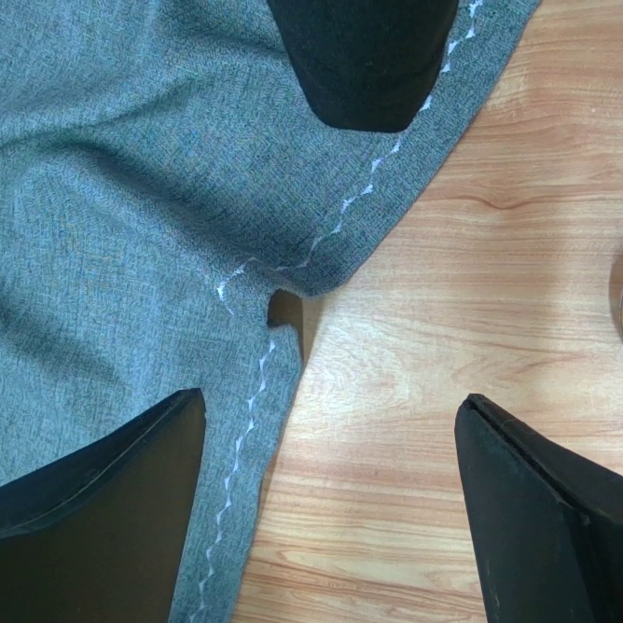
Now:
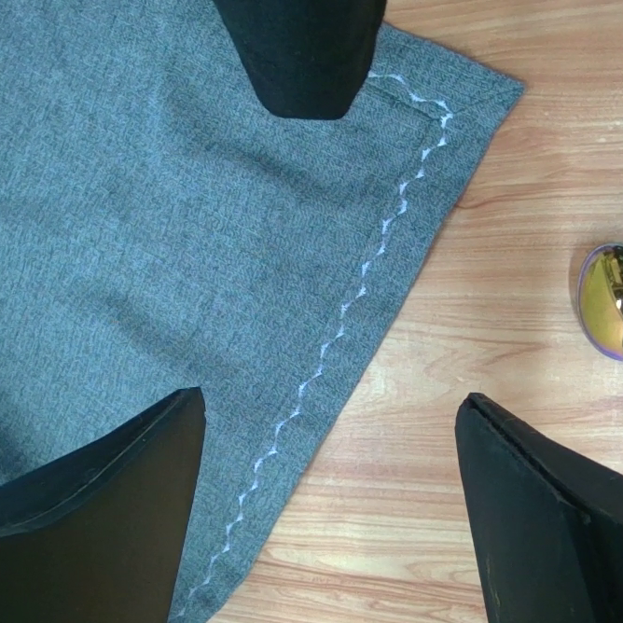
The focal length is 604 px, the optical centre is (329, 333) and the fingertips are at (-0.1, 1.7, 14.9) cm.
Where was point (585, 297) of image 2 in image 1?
out of view
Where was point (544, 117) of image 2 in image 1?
[590, 113]
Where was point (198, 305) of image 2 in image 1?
[199, 295]
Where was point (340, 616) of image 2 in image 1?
[355, 621]
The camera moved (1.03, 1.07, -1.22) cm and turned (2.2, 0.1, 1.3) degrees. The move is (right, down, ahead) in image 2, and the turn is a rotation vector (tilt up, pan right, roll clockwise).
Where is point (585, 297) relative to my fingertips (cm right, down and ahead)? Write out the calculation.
Match in image 1: out of view, so can't triangulate
Depth by eye ≈ 23.7 cm
Right of the camera = (x - centre x) × depth / focal length = (585 - 329) × 23.7 / 604 = 10.0 cm
Down from the camera = (y - centre y) × depth / focal length = (297 - 333) × 23.7 / 604 = -1.4 cm
Offset = (right, down, depth) - fingertips = (10.0, -1.4, 23.7) - (-0.1, 1.7, 14.9) = (10.1, -3.1, 8.8) cm
Between the fingers? no
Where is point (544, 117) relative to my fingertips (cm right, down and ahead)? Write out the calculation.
Match in image 1: (590, 113)
Lens distortion: small
Corrected for the turn = (590, 113) rotated by (-2.2, -0.1, -1.3) degrees = (581, 133)
Parallax in x = 581 - 544 = 37 px
Pixels from centre = 581 - 329 = 252 px
Depth = (focal length × move right - pixels from centre × move ahead) / parallax = (604 × 1.03 - 252 × (-1.22)) / 37 = (622.12 - (-307.44)) / 37 = 929.56 / 37 = 25.1 cm
Right of the camera = (x - centre x) × depth / focal length = (544 - 329) × 25.1 / 604 = 8.9 cm
Down from the camera = (y - centre y) × depth / focal length = (117 - 333) × 25.1 / 604 = -9.0 cm
Offset = (right, down, depth) - fingertips = (8.9, -9.0, 25.1) - (-0.1, 1.7, 14.9) = (9.0, -10.7, 10.2) cm
Between the fingers? no
